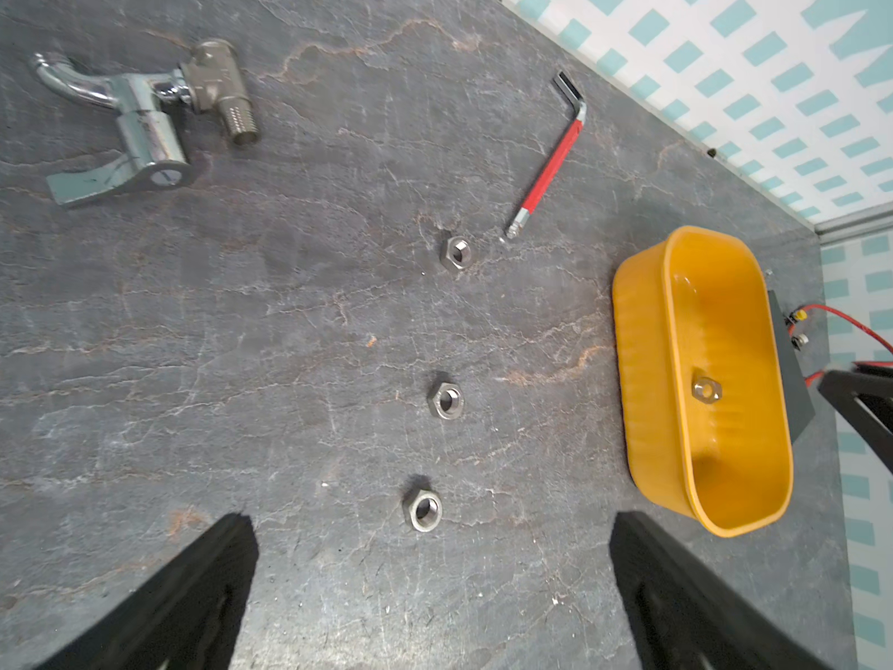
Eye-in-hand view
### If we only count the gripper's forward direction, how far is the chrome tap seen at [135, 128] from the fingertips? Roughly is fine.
Close to 16 cm.

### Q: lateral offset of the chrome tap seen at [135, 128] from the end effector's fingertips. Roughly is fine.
Close to 15 cm to the left.

